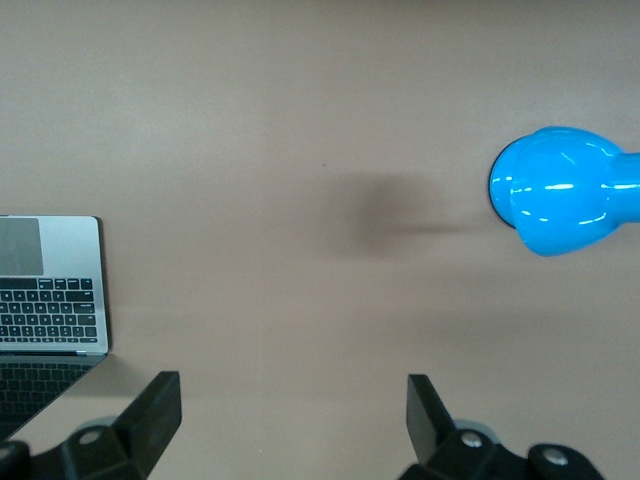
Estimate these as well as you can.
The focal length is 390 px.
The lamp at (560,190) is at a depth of 313 mm.
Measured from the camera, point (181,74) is 534 mm away.
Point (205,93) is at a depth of 538 mm.
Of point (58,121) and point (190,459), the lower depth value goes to point (58,121).
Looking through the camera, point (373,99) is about 543 mm away.
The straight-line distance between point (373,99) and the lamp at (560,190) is 304 mm.
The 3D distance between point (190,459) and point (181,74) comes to 595 mm.
